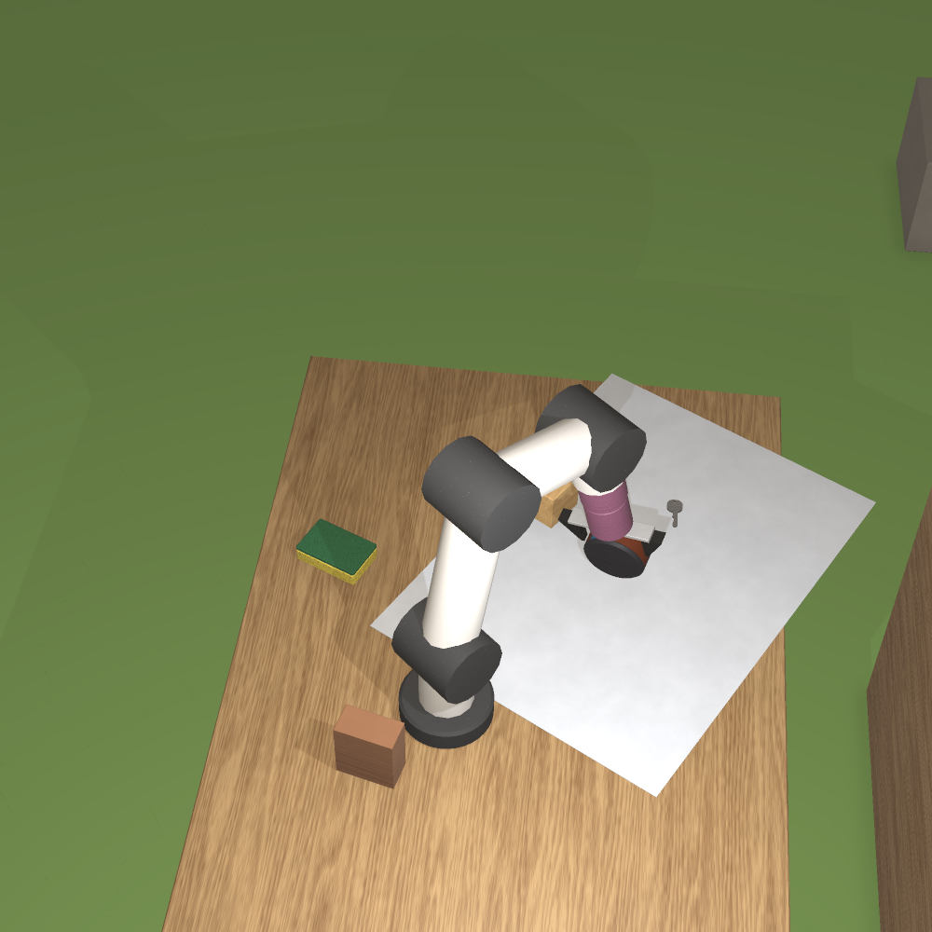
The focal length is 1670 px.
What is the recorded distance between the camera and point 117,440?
3.466m

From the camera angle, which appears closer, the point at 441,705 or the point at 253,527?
the point at 441,705

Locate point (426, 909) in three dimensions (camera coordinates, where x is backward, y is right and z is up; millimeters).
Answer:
(-1947, -46, -516)

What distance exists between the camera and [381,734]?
2004 mm

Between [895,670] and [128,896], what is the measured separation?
4.363ft

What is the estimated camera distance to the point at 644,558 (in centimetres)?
218.5

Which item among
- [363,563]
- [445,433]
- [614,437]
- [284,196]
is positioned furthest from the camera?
[284,196]

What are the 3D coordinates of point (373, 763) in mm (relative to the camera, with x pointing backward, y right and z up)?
(-2030, -113, -361)

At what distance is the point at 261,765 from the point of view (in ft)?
6.815

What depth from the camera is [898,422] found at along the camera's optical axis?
3.526 meters

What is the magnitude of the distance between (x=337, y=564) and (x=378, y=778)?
0.336 metres

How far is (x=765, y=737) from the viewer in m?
2.113

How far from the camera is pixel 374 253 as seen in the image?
388.3 cm

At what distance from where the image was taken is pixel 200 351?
11.975ft

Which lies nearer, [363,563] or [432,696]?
[432,696]

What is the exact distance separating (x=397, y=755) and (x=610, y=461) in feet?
1.442

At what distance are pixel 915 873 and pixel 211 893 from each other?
112.4cm
